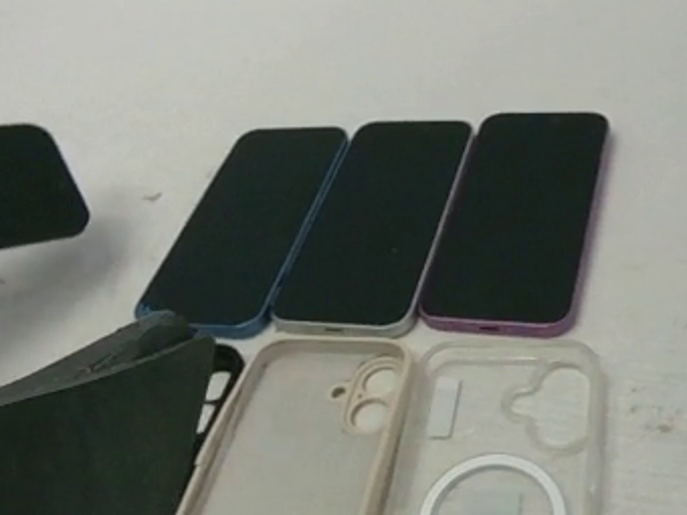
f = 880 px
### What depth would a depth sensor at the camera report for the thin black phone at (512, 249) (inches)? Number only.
16.2

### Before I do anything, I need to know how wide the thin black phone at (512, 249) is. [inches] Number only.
2.7

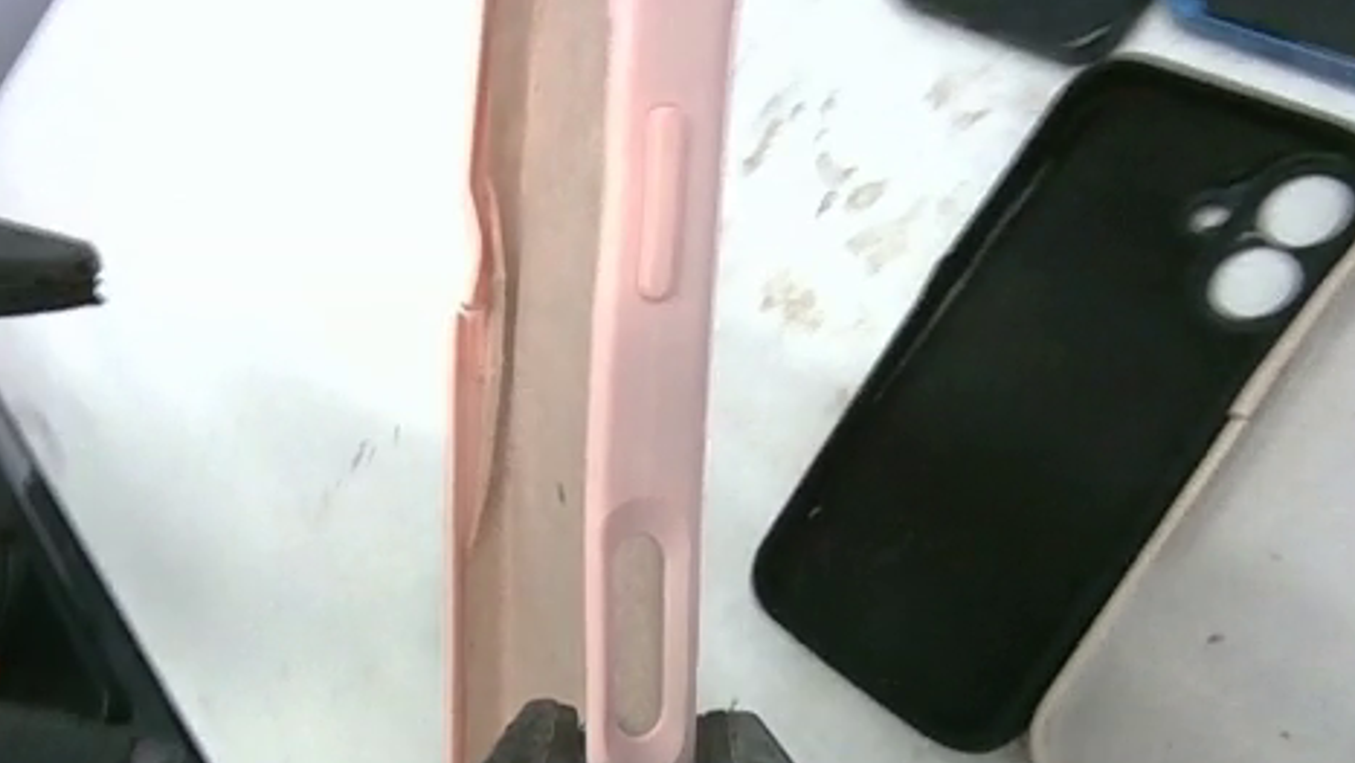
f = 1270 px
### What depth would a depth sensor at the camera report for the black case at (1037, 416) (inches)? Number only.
11.0

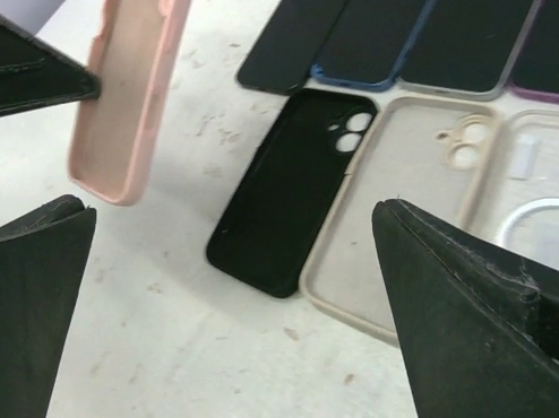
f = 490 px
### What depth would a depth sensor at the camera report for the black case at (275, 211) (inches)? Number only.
13.3

